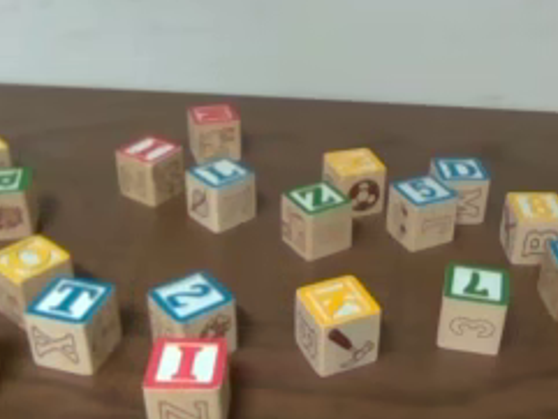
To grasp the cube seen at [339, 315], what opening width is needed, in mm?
40
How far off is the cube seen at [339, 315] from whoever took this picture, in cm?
32.9
